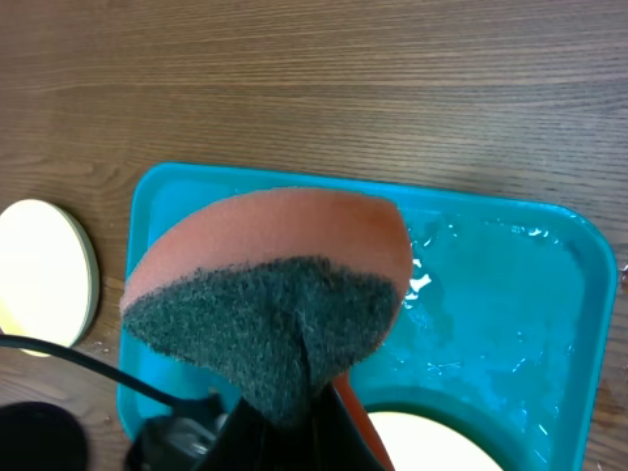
- Let me know the depth of the spot at column 420, row 450.
- 33cm
- Let me know the depth of the orange sponge @ column 264, row 288.
- 7cm
- Let me know the depth of the spot at column 538, row 185.
- 31cm
- Let me know the depth of the spot at column 445, row 41.
- 32cm
- Let me know the depth of the spot at column 512, row 326.
- 31cm
- Let me know the depth of the spot at column 130, row 343.
- 44cm
- What's the camera depth reading for the spot at column 312, row 410?
- 8cm
- What's the depth to the spot at column 186, row 308?
- 7cm
